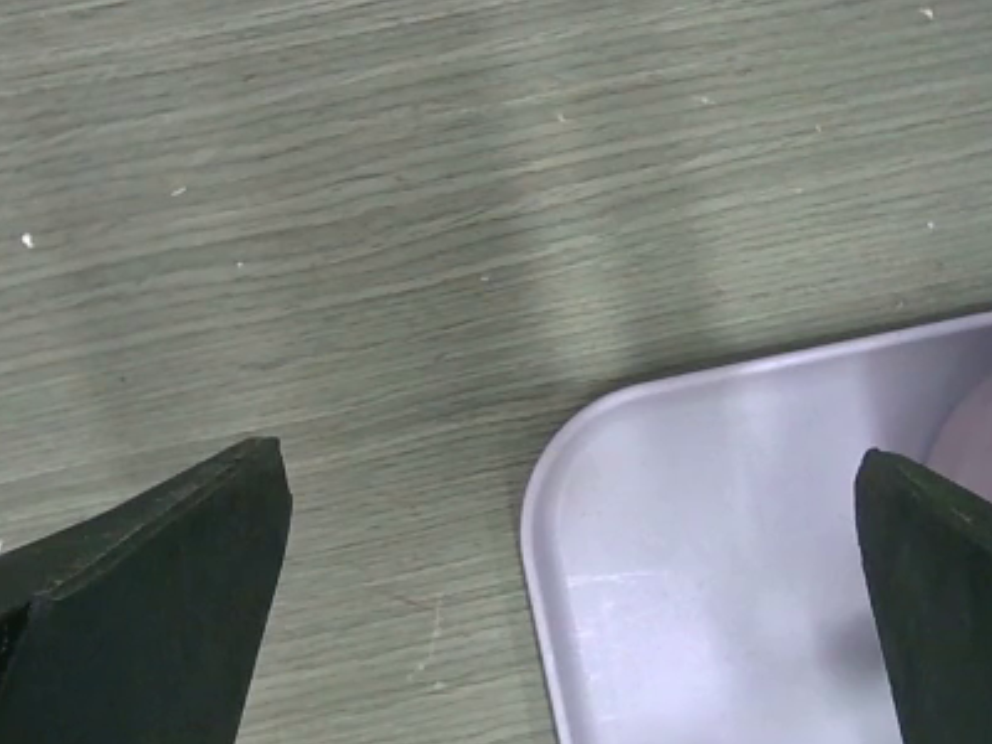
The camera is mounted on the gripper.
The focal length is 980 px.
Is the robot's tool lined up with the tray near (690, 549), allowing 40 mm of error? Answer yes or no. No.
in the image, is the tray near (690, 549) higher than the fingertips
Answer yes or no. No.
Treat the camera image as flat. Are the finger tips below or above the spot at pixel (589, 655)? Above.
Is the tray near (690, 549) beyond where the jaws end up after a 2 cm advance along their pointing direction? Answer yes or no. Yes.
